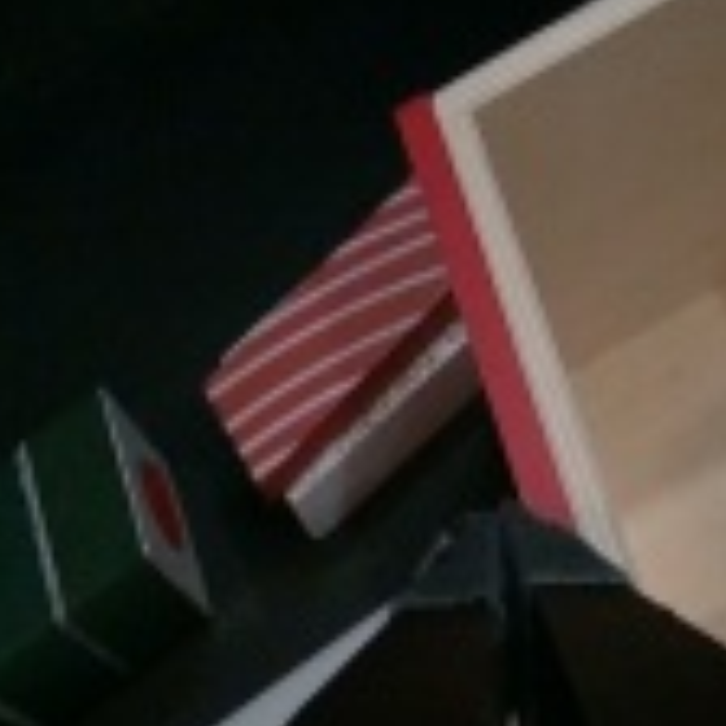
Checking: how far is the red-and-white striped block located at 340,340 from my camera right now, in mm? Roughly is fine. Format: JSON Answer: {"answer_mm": 235}
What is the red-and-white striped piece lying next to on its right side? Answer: It is lying next to the red edge of a light wooden tray or box.
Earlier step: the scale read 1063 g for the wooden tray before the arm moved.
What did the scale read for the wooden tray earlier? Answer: The scale read 1063 g.
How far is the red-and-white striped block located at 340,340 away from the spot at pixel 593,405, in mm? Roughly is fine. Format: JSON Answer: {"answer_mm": 60}
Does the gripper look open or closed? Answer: The gripper looks closed or almost closed, with its dark tips close together.
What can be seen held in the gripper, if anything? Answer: Nothing can be seen held in the gripper.
